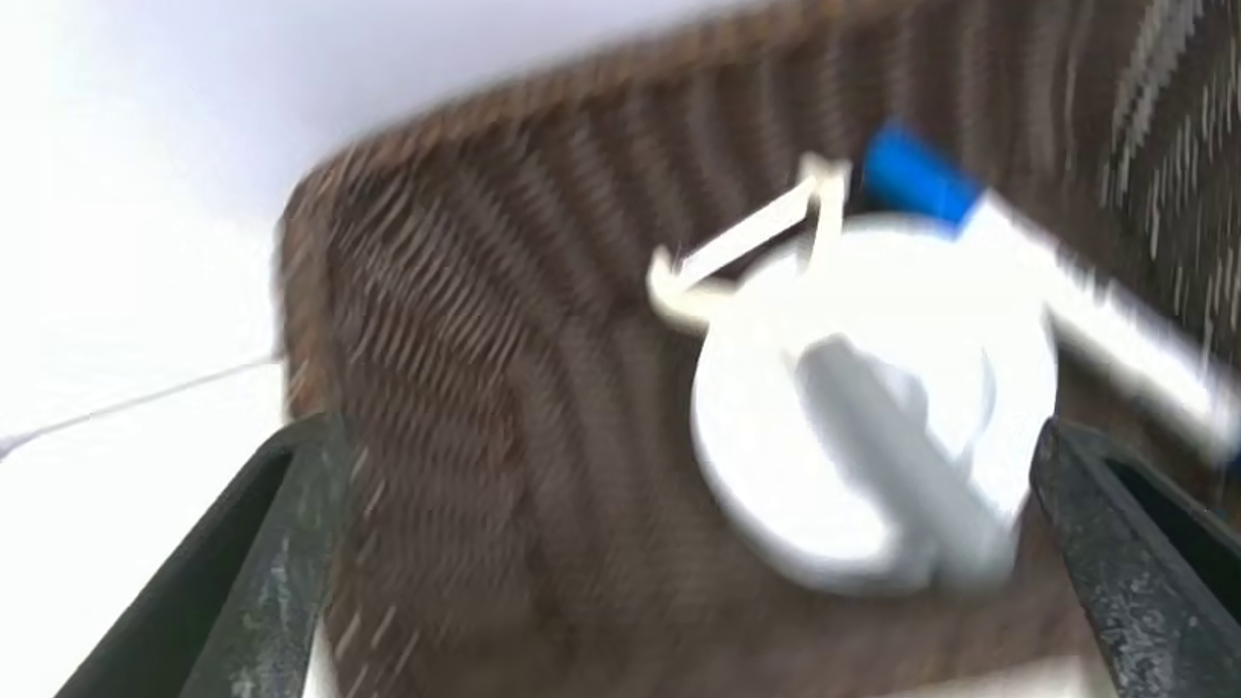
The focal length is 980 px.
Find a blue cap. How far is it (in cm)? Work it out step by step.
Pixel: (909, 175)
Edges: (868, 148), (967, 215)
Apparent size = √((967 − 868)² + (215 − 148)²) = 120 px
Actual size ≈ 3.9 cm
Distance from the camera = focal length × actual size ÷ apparent size = 980 × 3.9 ÷ 120 = 31.9 cm
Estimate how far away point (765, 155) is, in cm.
32.2
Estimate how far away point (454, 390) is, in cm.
34.7
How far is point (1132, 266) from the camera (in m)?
0.327
